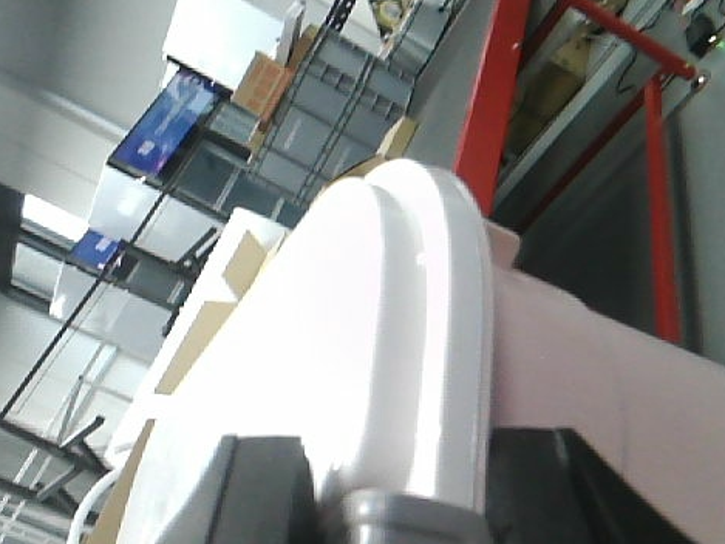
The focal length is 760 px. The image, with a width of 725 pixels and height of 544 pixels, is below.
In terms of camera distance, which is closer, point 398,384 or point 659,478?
point 398,384

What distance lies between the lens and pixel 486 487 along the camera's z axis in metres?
0.099

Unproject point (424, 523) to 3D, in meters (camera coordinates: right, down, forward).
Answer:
(0.008, 0.031, 0.096)

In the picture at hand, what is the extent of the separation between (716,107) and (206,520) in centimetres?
242.5

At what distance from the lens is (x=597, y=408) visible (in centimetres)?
14.0

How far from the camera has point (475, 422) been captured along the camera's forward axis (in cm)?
10.7

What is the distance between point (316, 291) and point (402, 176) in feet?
0.112

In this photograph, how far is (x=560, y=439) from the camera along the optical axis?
0.334 ft

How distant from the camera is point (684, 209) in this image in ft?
6.947

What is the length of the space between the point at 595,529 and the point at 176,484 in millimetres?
171

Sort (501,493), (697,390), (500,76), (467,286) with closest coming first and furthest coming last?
1. (501,493)
2. (467,286)
3. (697,390)
4. (500,76)

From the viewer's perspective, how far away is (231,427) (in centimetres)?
20.2

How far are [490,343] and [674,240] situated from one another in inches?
83.96

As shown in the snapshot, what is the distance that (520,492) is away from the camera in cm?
9.2

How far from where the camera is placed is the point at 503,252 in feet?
0.561

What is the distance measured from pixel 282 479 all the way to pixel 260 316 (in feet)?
0.437

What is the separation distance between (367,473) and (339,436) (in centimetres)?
1.0

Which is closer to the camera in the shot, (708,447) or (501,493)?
(501,493)

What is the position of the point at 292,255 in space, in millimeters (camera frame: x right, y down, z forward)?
(-19, -5, 219)

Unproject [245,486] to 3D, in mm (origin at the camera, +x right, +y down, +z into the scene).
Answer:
(-14, 26, 95)

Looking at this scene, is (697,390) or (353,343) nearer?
(353,343)

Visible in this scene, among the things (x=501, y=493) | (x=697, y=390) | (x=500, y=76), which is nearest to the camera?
(x=501, y=493)

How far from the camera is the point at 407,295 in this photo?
0.126m
